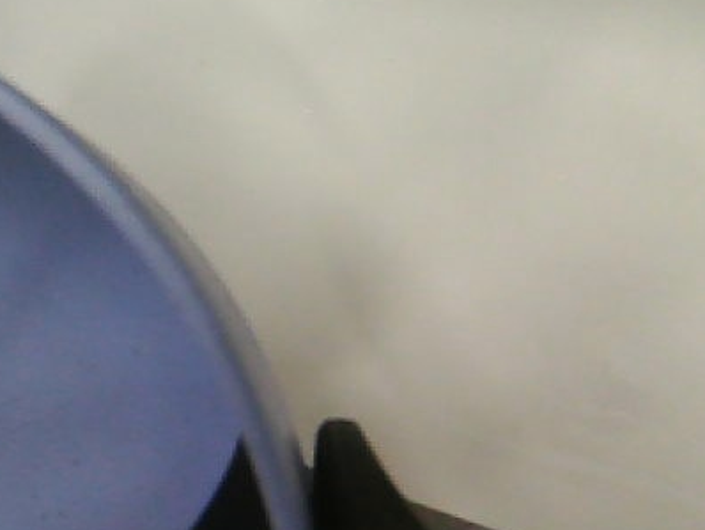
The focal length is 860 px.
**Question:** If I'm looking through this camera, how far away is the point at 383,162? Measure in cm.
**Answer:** 32.0 cm

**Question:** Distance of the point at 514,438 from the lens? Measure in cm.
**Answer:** 37.6 cm

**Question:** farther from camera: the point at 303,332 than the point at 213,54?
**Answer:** yep

